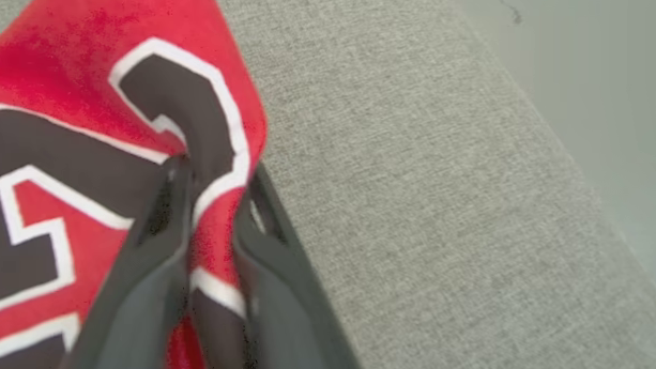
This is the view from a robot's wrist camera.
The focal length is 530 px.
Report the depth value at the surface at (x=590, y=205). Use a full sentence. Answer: From the lens, the surface at (x=590, y=205) is about 8.1 in away.
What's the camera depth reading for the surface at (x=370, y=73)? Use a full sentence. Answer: The surface at (x=370, y=73) sits 7.8 in from the camera.
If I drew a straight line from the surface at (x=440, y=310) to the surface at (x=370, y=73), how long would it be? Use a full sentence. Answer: Measured point to point, the surface at (x=440, y=310) and the surface at (x=370, y=73) are 3.3 in apart.
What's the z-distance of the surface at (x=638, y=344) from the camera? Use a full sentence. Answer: The photo places the surface at (x=638, y=344) at a depth of 7.4 in.
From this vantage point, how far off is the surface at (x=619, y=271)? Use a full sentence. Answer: The estimated depth of the surface at (x=619, y=271) from the camera is 7.7 in.
